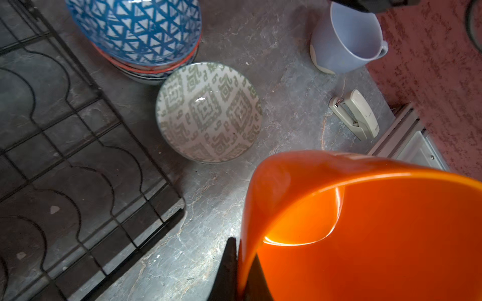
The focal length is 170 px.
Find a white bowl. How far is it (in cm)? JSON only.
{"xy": [208, 104], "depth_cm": 23.7}
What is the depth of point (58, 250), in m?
0.190
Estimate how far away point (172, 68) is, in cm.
18.0
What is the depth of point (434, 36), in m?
0.340
